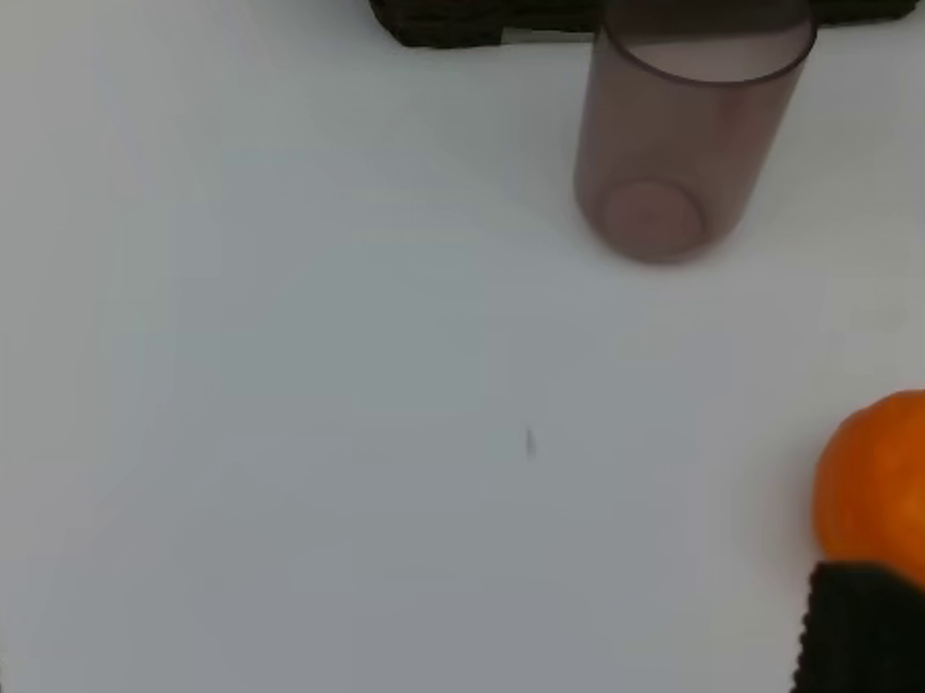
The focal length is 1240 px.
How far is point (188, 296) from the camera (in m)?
0.466
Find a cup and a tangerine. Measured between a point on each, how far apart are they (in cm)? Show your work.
Cup: pixel (687, 107), depth: about 39.8 cm
Tangerine: pixel (923, 496), depth: about 35.8 cm
Difference in the image plane: about 13.0 cm
Depth difference = 39.8 - 35.8 = 4.0 cm
Straight-line distance = sqrt(difference in the image plane^2 + depth difference^2) = sqrt(13.0^2 + 4.0^2) = 13.6 cm
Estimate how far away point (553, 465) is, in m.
0.416
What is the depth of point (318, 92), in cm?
53.6
